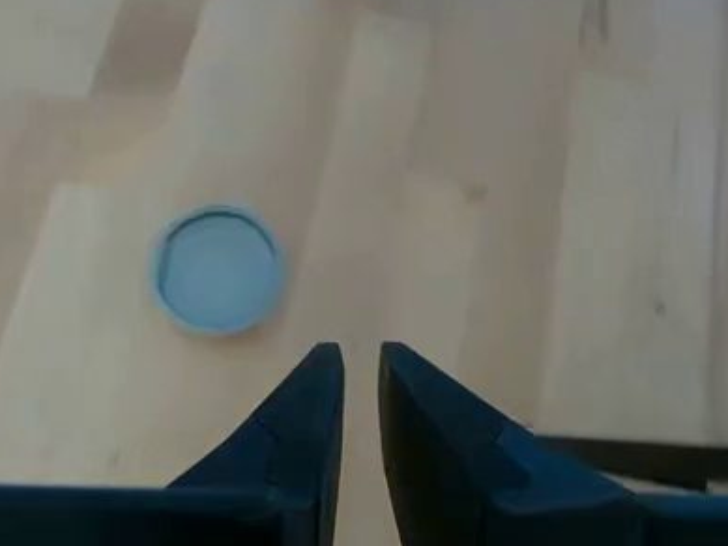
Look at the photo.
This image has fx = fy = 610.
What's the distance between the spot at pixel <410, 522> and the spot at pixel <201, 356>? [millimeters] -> Straight line: 243 millimetres.
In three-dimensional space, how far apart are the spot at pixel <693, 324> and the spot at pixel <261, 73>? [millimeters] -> I'd say 290 millimetres.
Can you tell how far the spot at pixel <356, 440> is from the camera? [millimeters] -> It's roughly 315 millimetres from the lens.
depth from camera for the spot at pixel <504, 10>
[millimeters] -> Somewhere near 398 millimetres.
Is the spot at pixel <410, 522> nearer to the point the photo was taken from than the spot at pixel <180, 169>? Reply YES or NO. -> YES.
